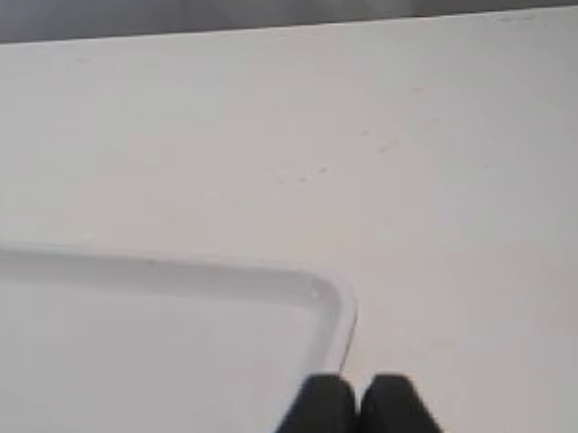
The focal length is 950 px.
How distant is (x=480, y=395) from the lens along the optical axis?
14.62 inches

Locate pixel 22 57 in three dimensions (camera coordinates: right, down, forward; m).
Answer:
(-0.185, -0.111, 0.684)

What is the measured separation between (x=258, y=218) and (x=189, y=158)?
80 millimetres

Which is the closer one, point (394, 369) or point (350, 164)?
point (394, 369)

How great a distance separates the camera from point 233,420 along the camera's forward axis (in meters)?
0.369

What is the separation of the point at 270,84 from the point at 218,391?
0.287 metres

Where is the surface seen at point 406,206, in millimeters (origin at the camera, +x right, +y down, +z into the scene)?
(61, -5, 490)

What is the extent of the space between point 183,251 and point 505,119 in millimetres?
216

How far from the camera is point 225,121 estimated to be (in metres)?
0.585

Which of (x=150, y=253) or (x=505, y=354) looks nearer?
(x=505, y=354)

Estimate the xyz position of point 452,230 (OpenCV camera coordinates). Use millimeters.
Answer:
(81, 7, 469)

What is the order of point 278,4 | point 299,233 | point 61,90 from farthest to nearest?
point 278,4 → point 61,90 → point 299,233

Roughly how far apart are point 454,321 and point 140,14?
19.52 inches

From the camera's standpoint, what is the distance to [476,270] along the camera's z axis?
0.440m

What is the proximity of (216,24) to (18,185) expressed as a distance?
329mm

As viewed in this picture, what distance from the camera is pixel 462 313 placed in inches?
16.31

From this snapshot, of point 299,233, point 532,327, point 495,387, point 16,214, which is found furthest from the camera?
point 16,214

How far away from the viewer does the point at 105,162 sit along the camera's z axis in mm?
549

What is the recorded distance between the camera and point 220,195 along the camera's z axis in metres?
0.511

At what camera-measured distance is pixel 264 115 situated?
0.587 metres

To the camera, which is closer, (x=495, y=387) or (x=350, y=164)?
(x=495, y=387)

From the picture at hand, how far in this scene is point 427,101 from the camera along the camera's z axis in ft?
1.930

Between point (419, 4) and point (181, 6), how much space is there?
21.2 centimetres
